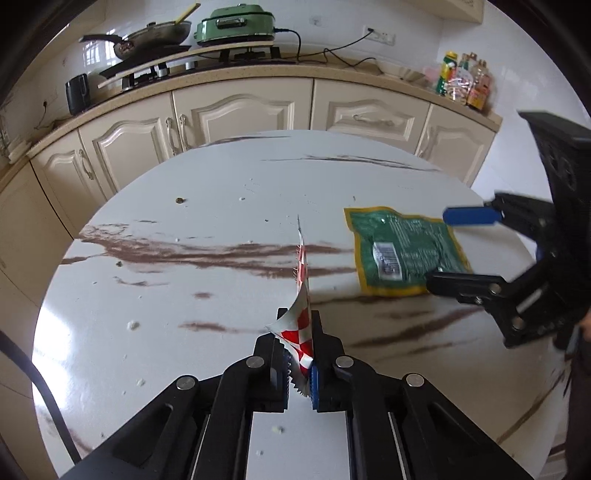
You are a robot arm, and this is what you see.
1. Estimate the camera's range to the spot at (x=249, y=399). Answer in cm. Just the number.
7.0
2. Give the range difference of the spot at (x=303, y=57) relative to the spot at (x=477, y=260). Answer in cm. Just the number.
58.5
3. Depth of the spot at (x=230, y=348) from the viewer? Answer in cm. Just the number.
11.6
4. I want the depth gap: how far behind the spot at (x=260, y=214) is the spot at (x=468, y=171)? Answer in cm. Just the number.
60.3
